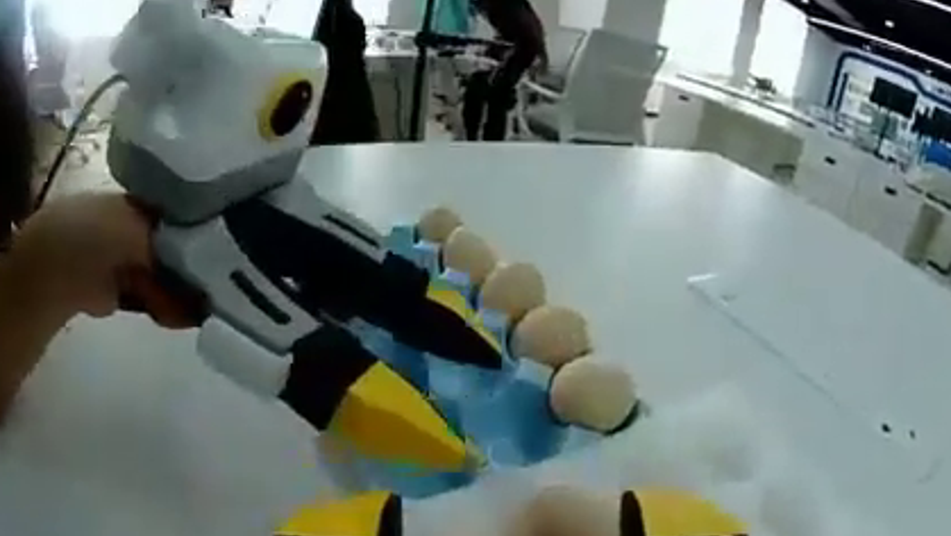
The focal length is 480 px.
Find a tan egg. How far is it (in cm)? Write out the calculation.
Pixel: (550, 335)
Edges: (518, 323), (589, 347)
Size in the image = sqrt((589 - 518)^2 + (347 - 323)^2) = 75 px
Real size ≈ 4.2 cm
Distance = focal length * real size / size in the image = 480 * 4.2 / 75 = 26.9 cm
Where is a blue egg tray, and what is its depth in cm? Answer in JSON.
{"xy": [498, 407], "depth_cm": 23.3}
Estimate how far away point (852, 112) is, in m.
5.182
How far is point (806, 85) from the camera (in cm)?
564.4
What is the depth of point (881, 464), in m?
0.249
